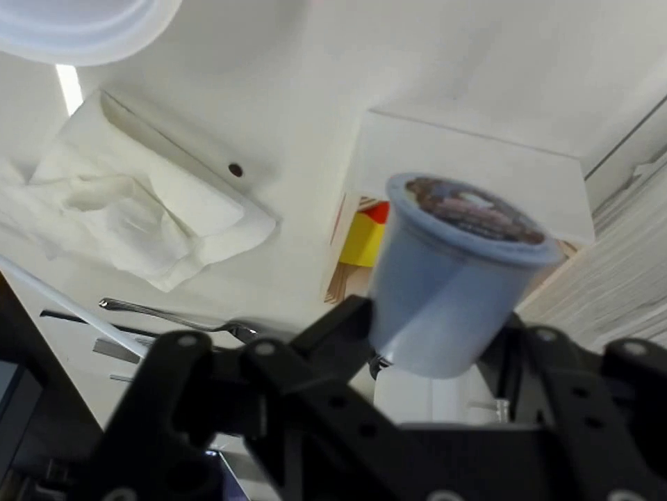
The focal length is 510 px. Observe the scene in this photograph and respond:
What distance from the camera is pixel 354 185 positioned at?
0.258 m

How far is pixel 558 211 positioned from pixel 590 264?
5.3 centimetres

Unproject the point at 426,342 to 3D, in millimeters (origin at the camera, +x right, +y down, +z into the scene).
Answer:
(26, 26, 143)

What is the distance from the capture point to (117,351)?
0.662m

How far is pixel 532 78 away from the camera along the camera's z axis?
0.269 meters

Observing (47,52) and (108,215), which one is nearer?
(47,52)

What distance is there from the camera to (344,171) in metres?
0.343

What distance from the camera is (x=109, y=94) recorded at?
0.310 m

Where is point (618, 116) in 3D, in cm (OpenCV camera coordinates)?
(15.4, -7.2, 28.2)

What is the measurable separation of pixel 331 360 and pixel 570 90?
0.216 m

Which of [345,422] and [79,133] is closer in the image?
[345,422]

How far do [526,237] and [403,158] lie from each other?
149 mm

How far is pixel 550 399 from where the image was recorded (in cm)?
9.9

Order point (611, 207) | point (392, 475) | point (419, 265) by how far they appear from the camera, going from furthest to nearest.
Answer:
point (611, 207) → point (419, 265) → point (392, 475)

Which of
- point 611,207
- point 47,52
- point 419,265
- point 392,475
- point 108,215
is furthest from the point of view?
point 108,215

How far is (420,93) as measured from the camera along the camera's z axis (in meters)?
0.284

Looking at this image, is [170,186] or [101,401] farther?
[101,401]

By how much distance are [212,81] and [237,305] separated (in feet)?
0.946

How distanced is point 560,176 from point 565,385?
231 mm

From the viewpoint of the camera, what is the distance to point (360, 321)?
0.150 m

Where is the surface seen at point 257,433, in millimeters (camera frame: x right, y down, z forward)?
(-18, 43, 118)

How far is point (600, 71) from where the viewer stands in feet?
0.859

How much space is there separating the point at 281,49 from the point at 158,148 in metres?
0.115
